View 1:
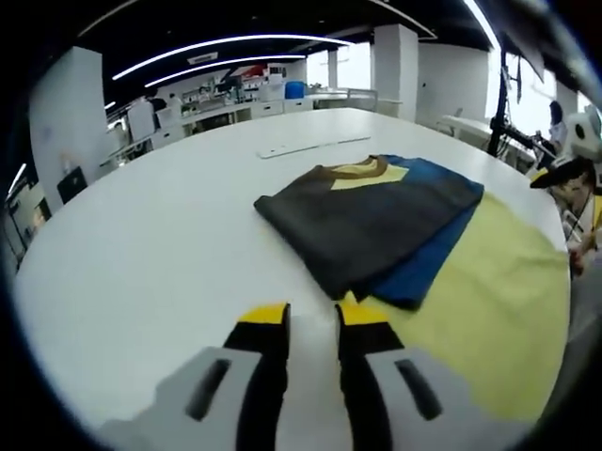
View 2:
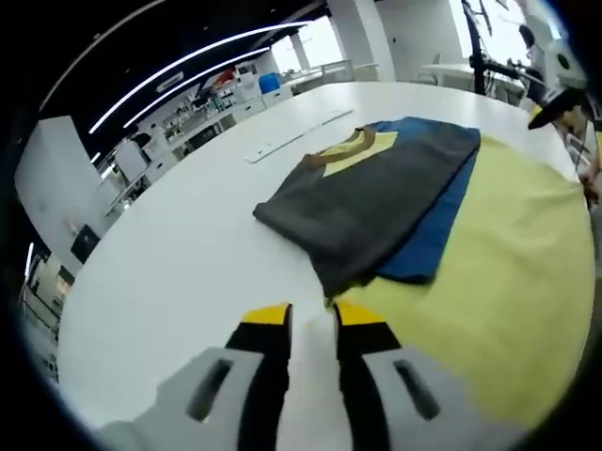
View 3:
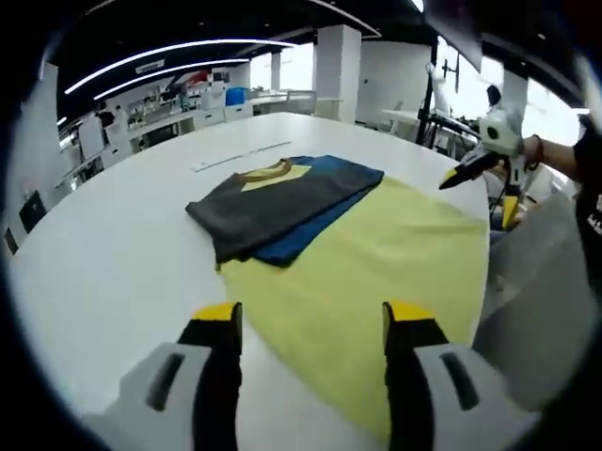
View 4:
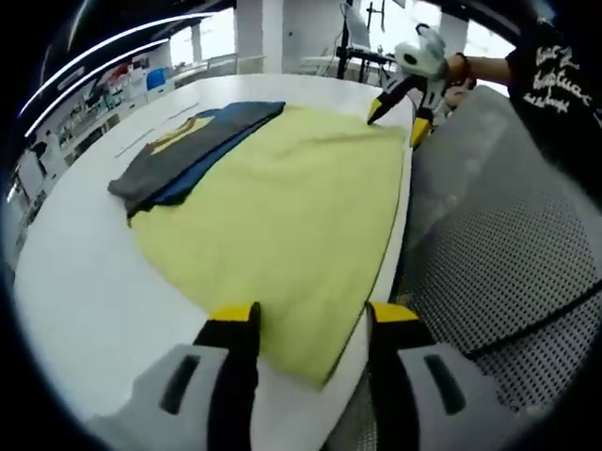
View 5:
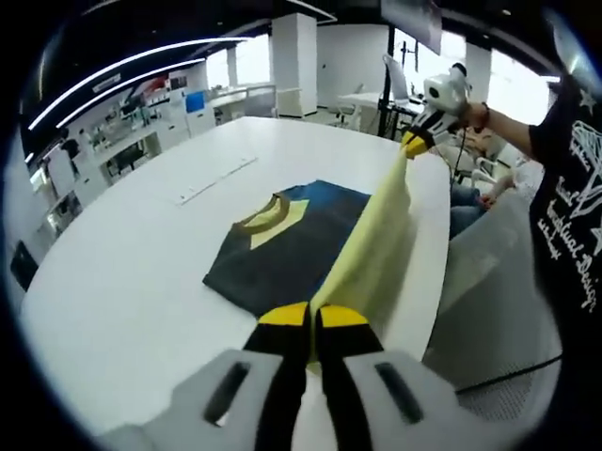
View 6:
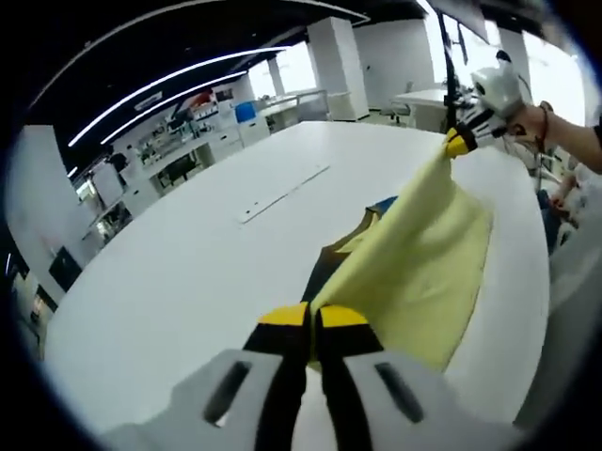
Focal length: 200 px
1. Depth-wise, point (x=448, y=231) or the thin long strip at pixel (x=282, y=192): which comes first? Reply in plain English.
Closer: point (x=448, y=231)
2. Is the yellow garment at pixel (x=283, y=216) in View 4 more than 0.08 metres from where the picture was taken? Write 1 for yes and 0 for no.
1
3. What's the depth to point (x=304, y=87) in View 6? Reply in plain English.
4.480 metres or so.
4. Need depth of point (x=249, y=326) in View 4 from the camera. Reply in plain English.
Approximately 0.083 metres.
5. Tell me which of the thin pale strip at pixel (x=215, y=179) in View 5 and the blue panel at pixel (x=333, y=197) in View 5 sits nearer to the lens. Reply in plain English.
I'd say the blue panel.
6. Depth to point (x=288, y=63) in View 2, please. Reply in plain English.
Roughly 4.641 metres from the viewpoint.
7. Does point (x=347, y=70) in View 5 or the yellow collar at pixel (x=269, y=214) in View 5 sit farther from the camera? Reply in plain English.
The more distant is point (x=347, y=70) in View 5.
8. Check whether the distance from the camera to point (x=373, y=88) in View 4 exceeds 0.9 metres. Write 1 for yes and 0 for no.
0
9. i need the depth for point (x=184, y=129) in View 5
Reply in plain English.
It's about 1.795 metres away.
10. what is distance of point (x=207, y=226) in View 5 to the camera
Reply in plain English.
0.375 metres or so.
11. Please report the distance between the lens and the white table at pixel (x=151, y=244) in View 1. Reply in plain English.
About 0.193 metres from the camera.
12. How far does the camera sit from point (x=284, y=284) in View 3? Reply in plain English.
It's roughly 0.189 metres from the lens.
